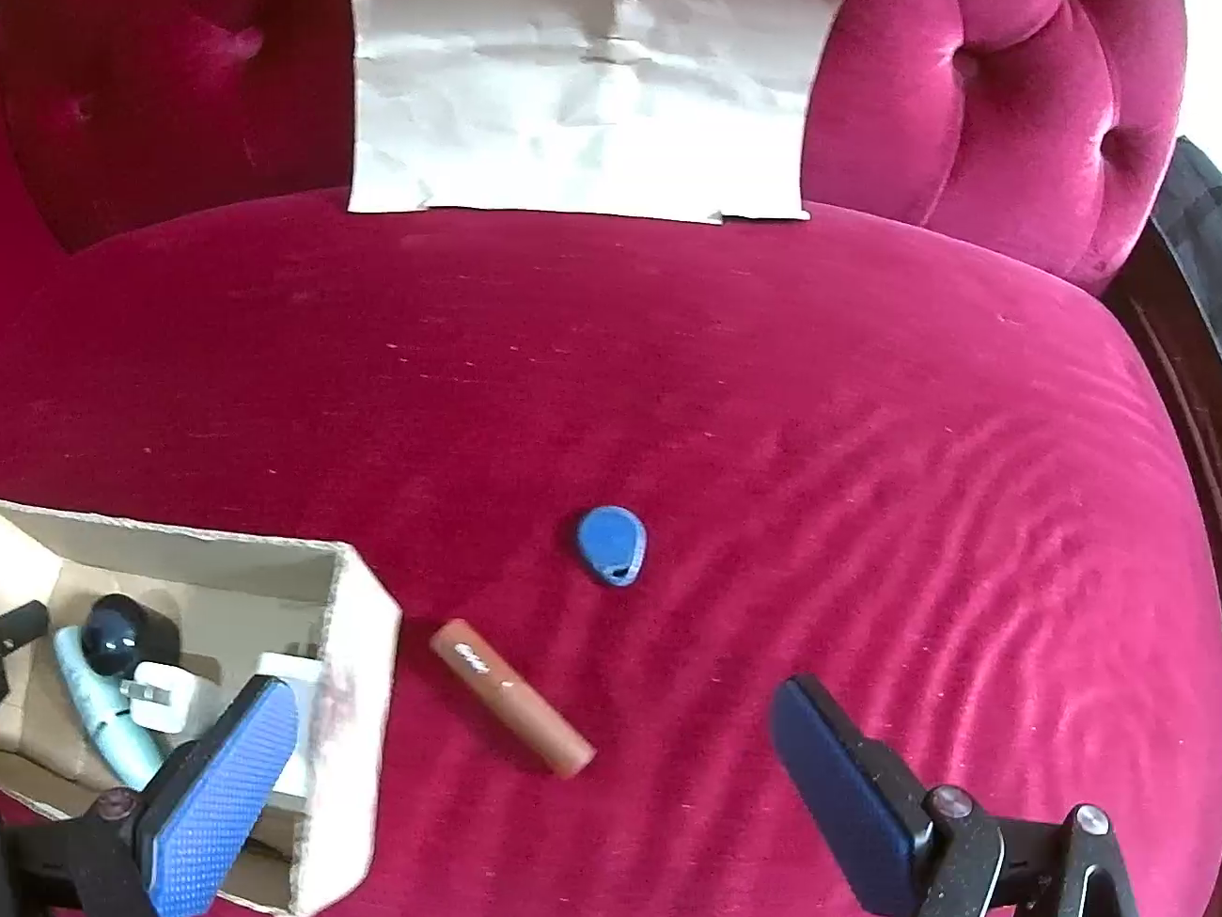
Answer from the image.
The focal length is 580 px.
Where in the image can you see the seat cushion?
<830, 444>
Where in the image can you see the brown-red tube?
<511, 696>
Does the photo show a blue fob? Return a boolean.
true
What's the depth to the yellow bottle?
This photo doesn't show any yellow bottle.
